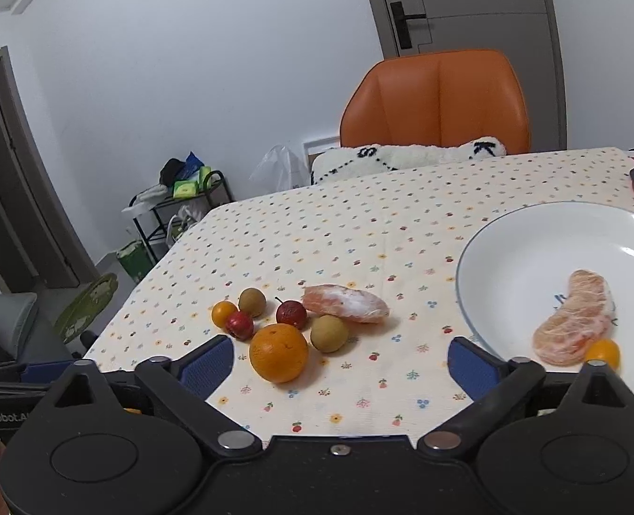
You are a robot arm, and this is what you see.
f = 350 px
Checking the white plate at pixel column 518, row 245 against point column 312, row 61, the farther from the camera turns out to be point column 312, row 61.
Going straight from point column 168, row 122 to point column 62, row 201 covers 119 cm.
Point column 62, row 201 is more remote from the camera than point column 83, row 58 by 52 cm.
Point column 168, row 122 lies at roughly 180 cm from the camera.
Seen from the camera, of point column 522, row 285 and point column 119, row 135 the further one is point column 119, row 135.
